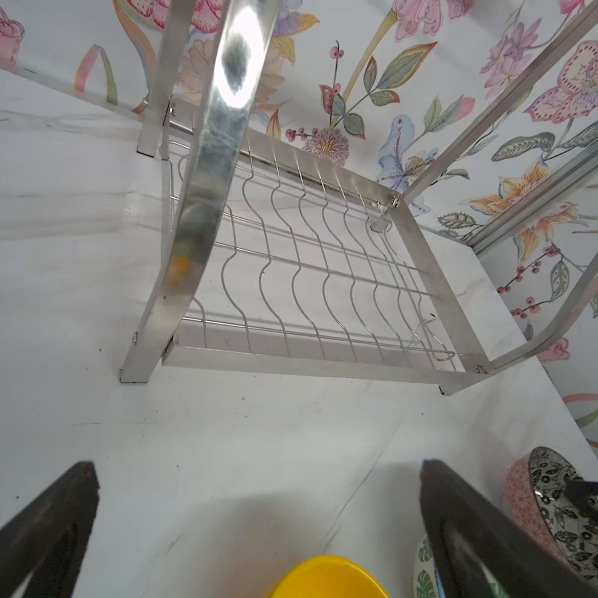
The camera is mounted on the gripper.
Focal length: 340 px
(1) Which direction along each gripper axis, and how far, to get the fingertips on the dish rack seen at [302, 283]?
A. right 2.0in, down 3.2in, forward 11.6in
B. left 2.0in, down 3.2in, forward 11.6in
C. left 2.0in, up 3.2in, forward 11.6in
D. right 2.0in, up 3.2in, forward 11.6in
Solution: A.
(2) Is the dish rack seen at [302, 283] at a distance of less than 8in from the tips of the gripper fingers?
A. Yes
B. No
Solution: B.
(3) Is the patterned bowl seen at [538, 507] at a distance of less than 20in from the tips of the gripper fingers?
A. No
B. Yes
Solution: B.
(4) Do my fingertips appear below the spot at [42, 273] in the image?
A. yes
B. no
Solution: A.
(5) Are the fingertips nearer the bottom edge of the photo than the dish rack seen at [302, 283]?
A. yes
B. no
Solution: A.
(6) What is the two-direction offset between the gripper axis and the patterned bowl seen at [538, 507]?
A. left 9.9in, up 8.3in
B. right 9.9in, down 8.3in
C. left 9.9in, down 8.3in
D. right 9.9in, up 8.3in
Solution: B.
